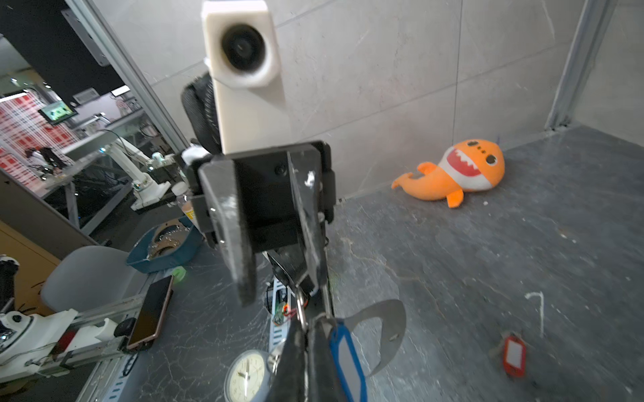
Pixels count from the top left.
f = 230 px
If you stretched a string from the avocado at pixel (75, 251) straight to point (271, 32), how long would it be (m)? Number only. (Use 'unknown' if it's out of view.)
unknown
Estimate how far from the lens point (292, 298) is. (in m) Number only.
0.488
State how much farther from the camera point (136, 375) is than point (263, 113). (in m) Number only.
0.337
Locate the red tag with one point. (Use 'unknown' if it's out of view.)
(514, 355)
